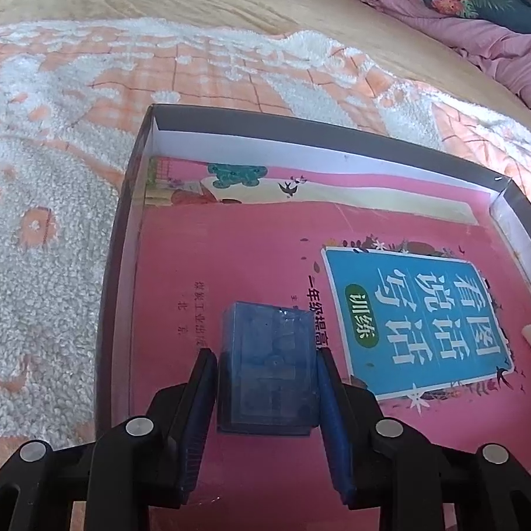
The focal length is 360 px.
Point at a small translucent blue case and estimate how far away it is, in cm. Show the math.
Pixel: (263, 364)
Opposite edges: (267, 435), (275, 306)
Span in pixels = √((275 − 267)² + (435 − 306)²) = 129 px
Real span ≈ 4.2 cm
Distance from the camera = focal length × real span ÷ span in pixels = 360 × 4.2 ÷ 129 = 11.7 cm
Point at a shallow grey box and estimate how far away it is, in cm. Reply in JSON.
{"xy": [322, 126], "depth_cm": 21.4}
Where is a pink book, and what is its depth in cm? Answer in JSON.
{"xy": [240, 252], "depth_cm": 17.9}
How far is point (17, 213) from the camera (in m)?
0.16
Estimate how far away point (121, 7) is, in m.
0.44
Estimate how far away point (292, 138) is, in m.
0.22
